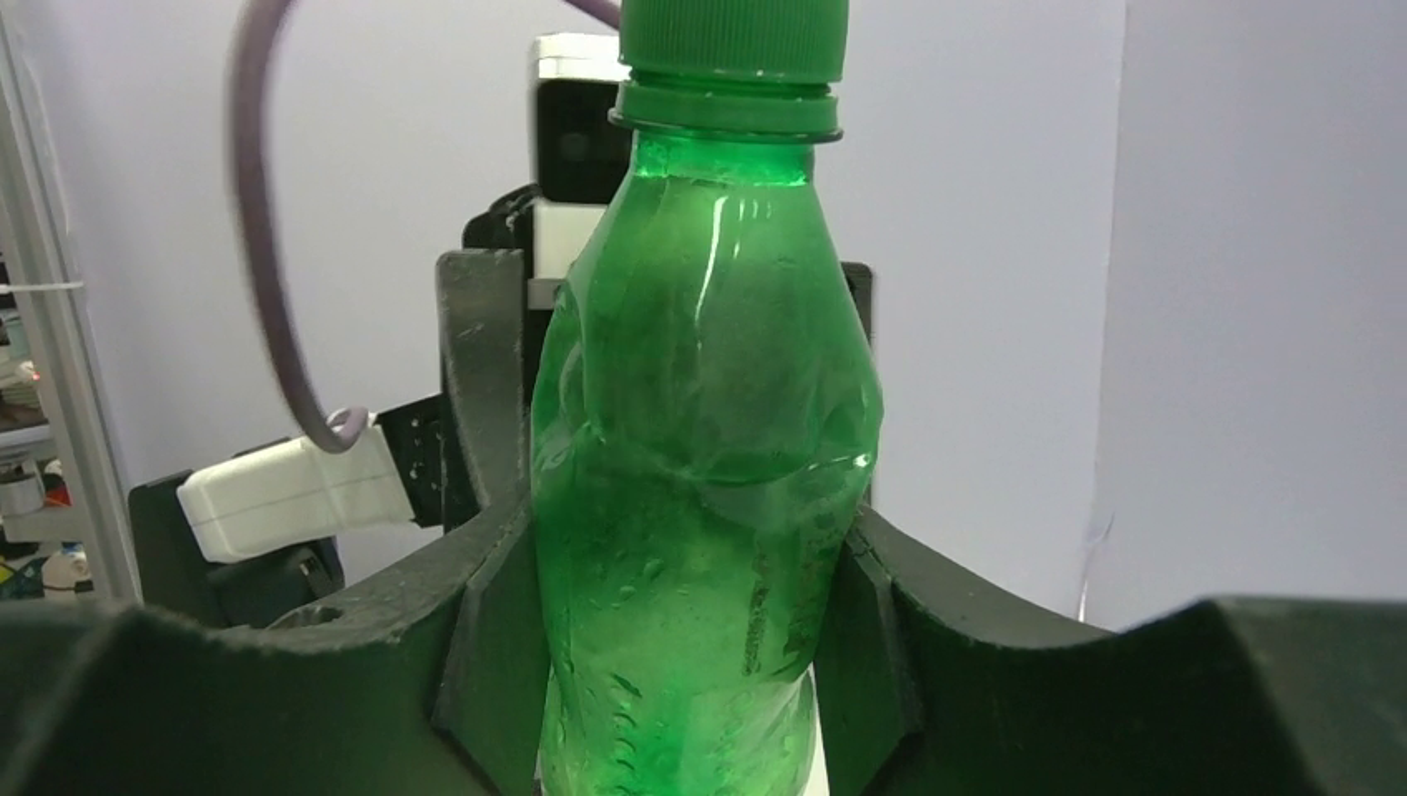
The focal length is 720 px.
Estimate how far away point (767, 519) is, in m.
0.100
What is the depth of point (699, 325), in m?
0.093
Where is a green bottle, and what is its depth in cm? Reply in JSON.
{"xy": [705, 398], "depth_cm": 9.4}
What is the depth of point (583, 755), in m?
0.125
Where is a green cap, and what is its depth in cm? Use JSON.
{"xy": [735, 62], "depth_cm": 8.7}
